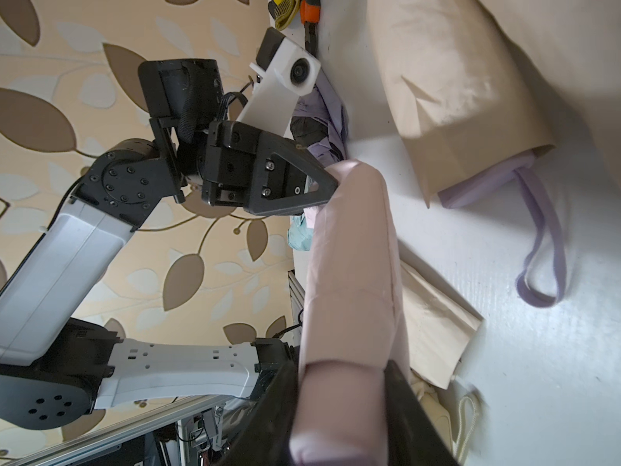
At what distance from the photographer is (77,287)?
306 mm

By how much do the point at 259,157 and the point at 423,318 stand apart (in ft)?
0.623

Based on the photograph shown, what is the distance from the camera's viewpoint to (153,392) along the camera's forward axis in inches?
15.21

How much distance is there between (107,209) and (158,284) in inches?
18.81

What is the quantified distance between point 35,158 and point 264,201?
639 mm

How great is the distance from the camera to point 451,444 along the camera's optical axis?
199mm

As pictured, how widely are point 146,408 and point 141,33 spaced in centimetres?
88.1

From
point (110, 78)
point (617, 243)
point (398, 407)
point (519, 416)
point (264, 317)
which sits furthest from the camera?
point (264, 317)

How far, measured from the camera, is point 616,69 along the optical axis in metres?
0.087

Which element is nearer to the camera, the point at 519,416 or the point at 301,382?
the point at 301,382

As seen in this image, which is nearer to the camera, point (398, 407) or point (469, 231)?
point (398, 407)

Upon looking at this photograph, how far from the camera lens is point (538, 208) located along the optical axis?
12.2 centimetres

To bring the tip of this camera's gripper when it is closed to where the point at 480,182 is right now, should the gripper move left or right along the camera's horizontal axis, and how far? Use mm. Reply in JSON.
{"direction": "right", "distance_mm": 74}

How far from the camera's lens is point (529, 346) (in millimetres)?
142

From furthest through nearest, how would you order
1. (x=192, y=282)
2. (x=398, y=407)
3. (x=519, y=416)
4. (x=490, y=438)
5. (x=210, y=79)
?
(x=192, y=282) > (x=210, y=79) > (x=490, y=438) > (x=519, y=416) > (x=398, y=407)

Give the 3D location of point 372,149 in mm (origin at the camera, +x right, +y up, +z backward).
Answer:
(63, 78, -255)

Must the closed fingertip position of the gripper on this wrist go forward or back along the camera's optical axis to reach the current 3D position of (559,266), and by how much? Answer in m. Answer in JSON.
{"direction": "forward", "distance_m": 0.025}

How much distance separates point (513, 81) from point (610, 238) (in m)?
0.077

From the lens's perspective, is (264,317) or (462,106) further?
(264,317)

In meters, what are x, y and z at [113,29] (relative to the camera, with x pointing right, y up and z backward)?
(-0.406, 0.394, -0.577)

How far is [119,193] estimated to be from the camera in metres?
0.288

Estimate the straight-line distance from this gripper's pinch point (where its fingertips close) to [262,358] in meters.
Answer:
0.410

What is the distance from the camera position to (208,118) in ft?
0.931

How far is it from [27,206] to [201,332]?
455 mm

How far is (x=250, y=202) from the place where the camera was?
0.801 feet

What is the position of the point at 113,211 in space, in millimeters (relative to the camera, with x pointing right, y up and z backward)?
(-202, 21, -292)

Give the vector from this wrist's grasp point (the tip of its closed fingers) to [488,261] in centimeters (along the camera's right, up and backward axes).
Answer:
(10.5, 3.2, -6.2)
